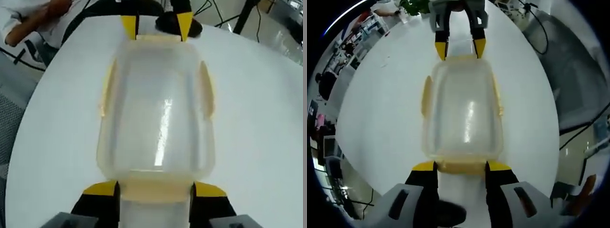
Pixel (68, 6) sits 48 cm from the camera.
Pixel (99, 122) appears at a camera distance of 19 cm.
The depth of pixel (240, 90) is 22 cm.
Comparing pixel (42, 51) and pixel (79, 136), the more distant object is pixel (42, 51).
